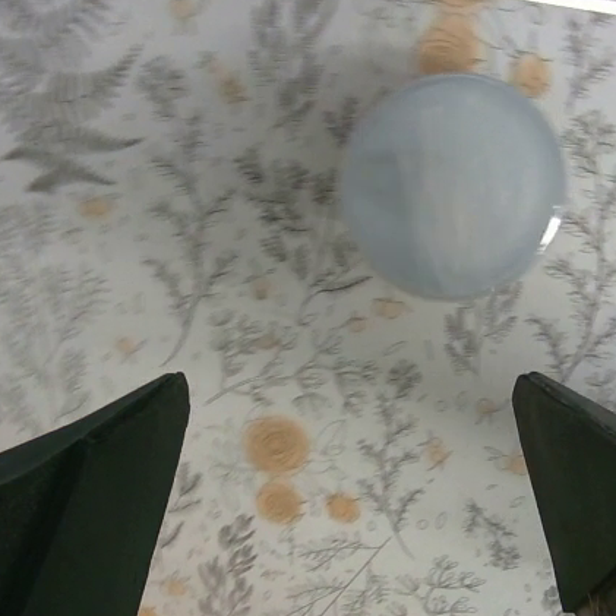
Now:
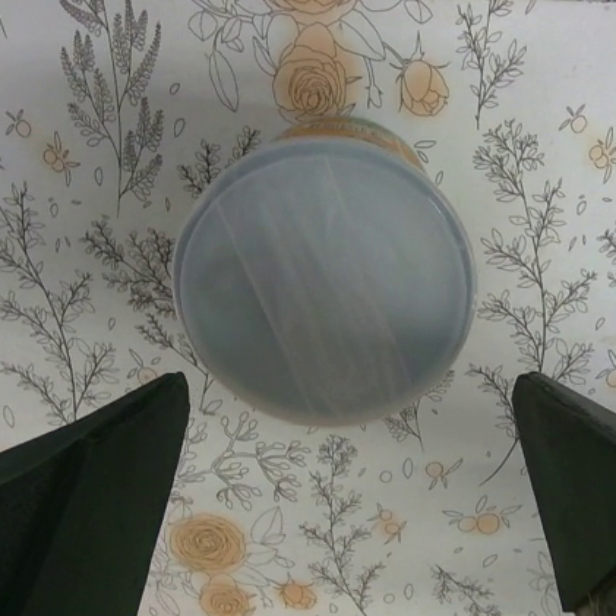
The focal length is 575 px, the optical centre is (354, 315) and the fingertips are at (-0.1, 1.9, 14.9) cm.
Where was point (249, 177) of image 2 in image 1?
[420, 93]
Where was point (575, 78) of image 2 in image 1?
out of view
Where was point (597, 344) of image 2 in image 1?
out of view
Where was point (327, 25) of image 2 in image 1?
[464, 16]
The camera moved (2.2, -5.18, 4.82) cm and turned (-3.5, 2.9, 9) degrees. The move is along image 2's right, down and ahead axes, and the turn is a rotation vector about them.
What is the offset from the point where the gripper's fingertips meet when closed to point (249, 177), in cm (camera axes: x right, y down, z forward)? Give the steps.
In image 1: (420, 93)
Lens distortion: small
Without the rotation = (420, 93) rotated by (3.5, -2.9, -9) degrees = (353, 47)
Shift in y = 47 − 177 = -130 px
Pixels from centre = 47 − 315 = -268 px
Depth = (focal length × move down − pixels from centre × move ahead) / shift = (575 × (-5.18) − (-268) × 4.82) / (-130) = (-2978.5 − (-1291.76)) / (-130) = -1686.74 / (-130) = 13.0 cm
Right of the camera = (x − centre x) × depth / focal length = (249 − 354) × 13.0 / 575 = -2.4 cm
Down from the camera = (y − centre y) × depth / focal length = (177 − 315) × 13.0 / 575 = -3.1 cm
Offset = (right, down, depth) − fingertips = (-2.4, -3.1, 13.0) − (-0.1, 1.9, 14.9) = (-2.3, -5.0, -1.9) cm
Would closing now pinch that exact spot? no
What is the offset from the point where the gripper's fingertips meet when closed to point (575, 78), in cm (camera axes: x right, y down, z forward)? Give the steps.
In image 1: out of view, so can't triangulate
Estimated depth ≈ 19.9 cm
Right of the camera = (x − centre x) × depth / focal length = (575 − 354) × 19.9 / 575 = 7.6 cm
Down from the camera = (y − centre y) × depth / focal length = (78 − 315) × 19.9 / 575 = -8.2 cm
Offset = (right, down, depth) − fingertips = (7.6, -8.2, 19.9) − (-0.1, 1.9, 14.9) = (7.7, -10.1, 5.0) cm
Would closing now pinch that exact spot? no
